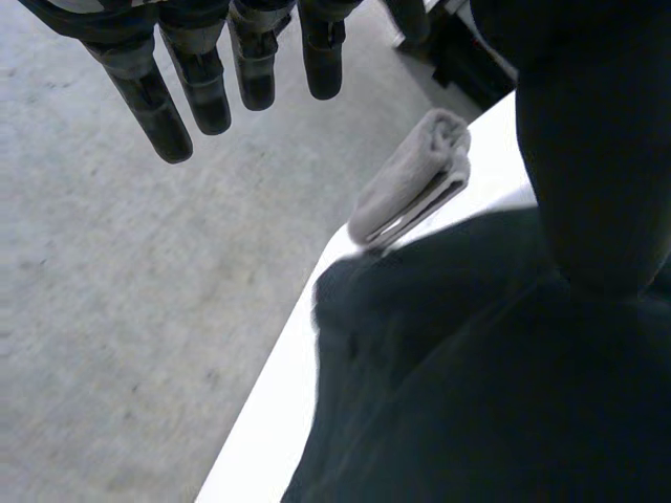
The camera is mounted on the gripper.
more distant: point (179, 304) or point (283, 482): point (179, 304)
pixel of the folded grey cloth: (414, 179)
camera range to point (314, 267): 92.5 cm
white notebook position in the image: no white notebook in view
